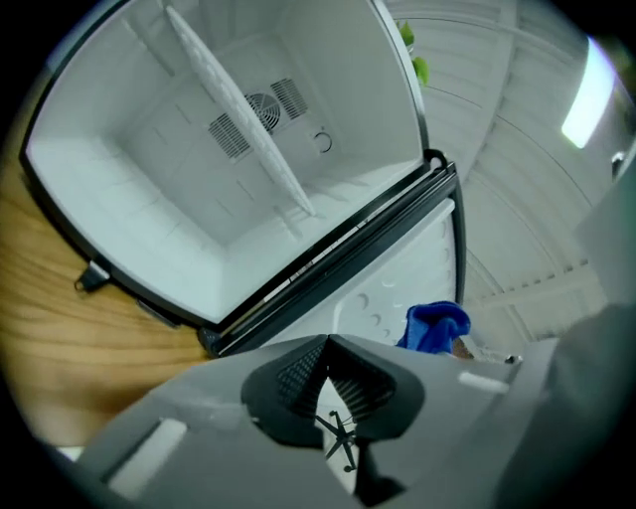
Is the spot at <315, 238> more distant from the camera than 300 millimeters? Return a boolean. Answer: False
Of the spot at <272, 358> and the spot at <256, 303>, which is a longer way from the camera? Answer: The spot at <256, 303>.
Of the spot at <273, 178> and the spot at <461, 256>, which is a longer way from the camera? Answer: The spot at <273, 178>.
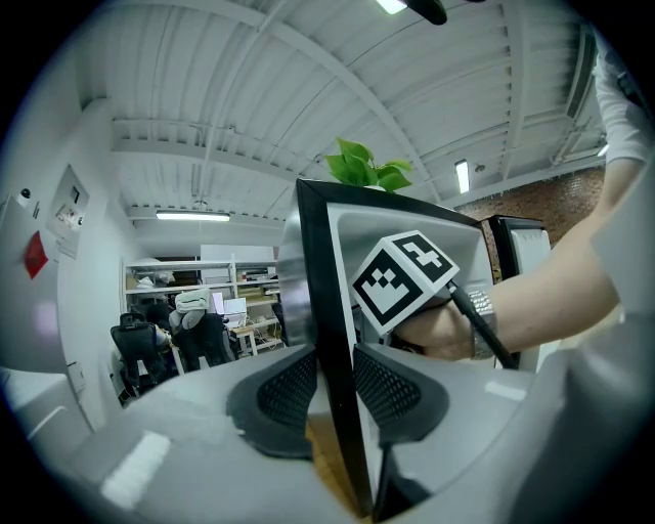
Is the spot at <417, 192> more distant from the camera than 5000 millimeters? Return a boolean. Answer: False
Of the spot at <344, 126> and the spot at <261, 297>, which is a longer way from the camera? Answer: The spot at <261, 297>.
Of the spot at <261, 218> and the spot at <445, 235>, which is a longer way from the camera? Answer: The spot at <261, 218>.
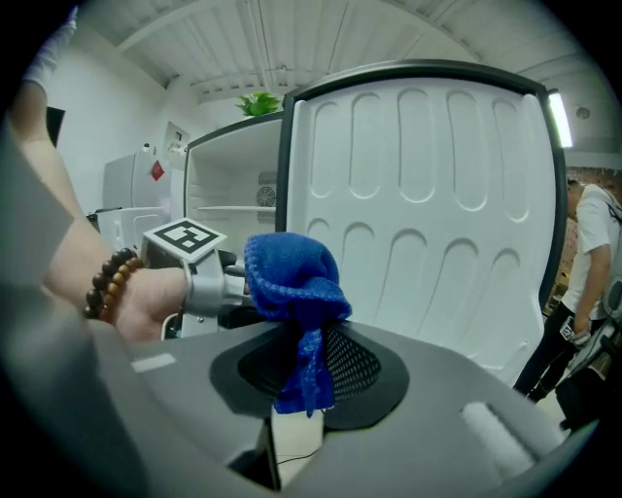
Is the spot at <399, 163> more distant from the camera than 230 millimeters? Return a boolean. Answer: False
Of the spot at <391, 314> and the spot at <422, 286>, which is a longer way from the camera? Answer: The spot at <391, 314>.
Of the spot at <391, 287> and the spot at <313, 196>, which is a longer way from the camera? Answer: The spot at <313, 196>.
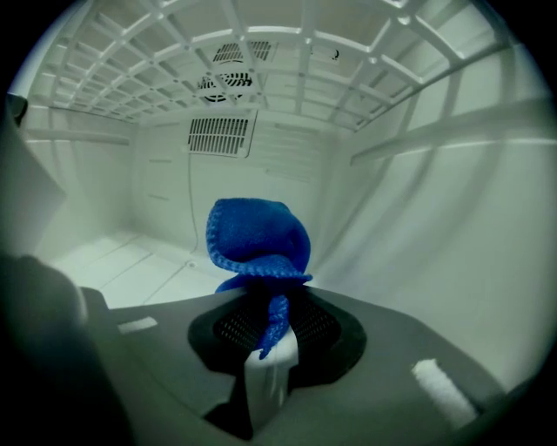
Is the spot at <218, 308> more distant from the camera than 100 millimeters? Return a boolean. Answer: False
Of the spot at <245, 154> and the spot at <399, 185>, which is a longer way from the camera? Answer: The spot at <245, 154>.
